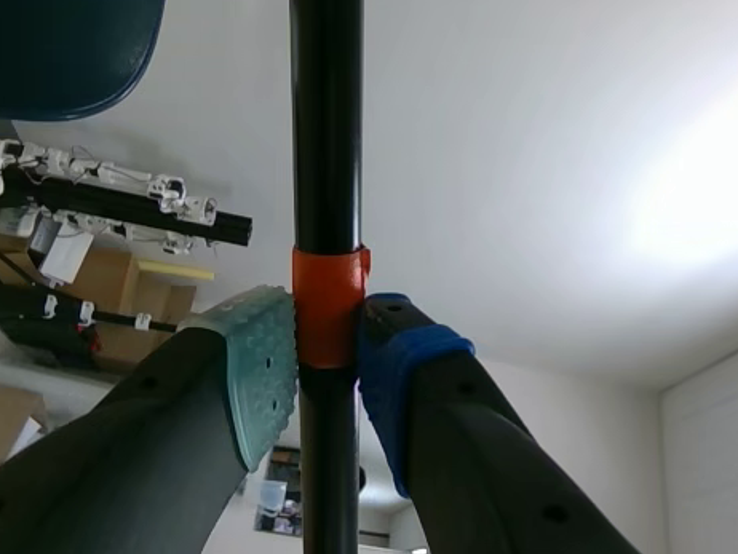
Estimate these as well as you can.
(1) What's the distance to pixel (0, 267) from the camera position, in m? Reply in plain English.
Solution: The distance between the lens and pixel (0, 267) is 1.853 metres.
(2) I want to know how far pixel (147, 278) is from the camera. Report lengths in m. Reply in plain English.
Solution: Looking through the camera, pixel (147, 278) is about 2.346 metres away.
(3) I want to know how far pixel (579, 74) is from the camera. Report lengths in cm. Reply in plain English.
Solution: The z-distance from the camera to pixel (579, 74) is 132.3 centimetres.
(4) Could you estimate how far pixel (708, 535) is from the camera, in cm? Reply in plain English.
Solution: The camera is separated from pixel (708, 535) by 221.7 centimetres.
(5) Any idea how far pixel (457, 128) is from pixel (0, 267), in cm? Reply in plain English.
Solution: The distance of pixel (457, 128) from pixel (0, 267) is about 138.1 centimetres.
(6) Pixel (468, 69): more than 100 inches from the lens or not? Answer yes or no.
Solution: no
